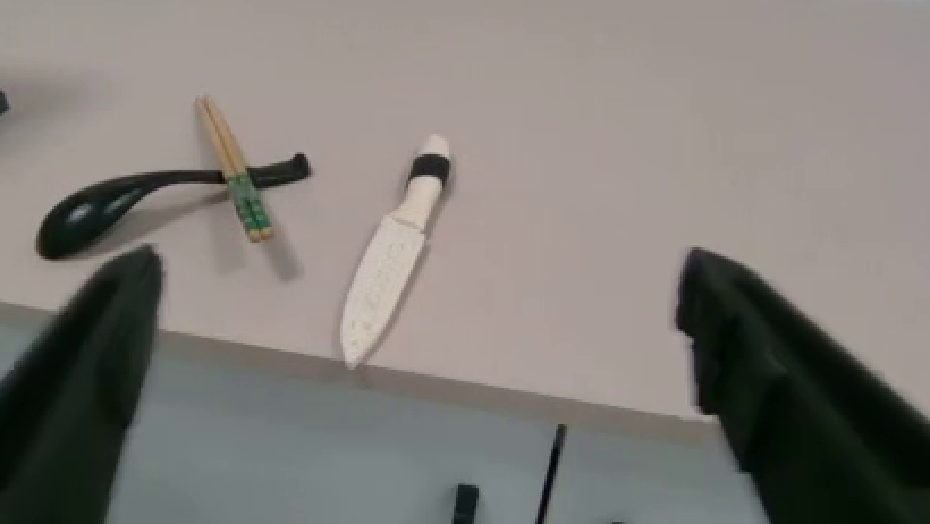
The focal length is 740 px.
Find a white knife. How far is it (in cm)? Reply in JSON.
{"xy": [393, 271], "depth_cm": 37.7}
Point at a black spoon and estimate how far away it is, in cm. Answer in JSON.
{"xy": [112, 214], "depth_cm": 39.4}
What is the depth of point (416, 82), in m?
0.556
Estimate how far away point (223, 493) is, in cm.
43.7
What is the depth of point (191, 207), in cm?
43.1
